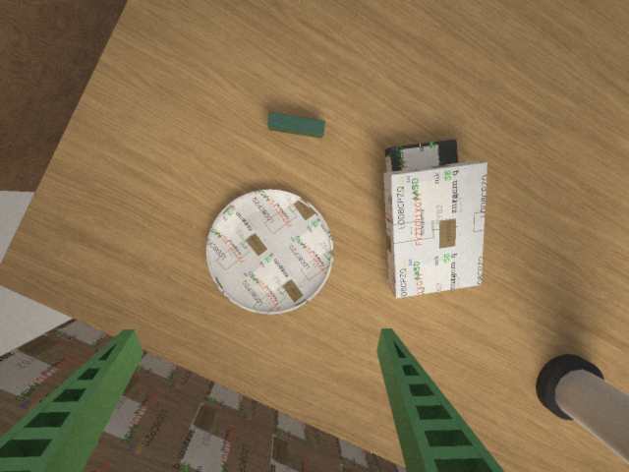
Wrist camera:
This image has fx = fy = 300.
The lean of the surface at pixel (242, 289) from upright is 75°.
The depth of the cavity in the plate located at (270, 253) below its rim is 0.4 inches.
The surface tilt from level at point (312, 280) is 18°.
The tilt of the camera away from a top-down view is 7°.
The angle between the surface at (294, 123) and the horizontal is 0°.
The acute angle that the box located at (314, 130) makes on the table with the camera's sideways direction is 8°.
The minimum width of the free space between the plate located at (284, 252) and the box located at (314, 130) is 2.8 inches.
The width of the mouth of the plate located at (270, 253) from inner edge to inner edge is 6.0 inches.
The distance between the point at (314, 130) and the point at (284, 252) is 6.1 inches.
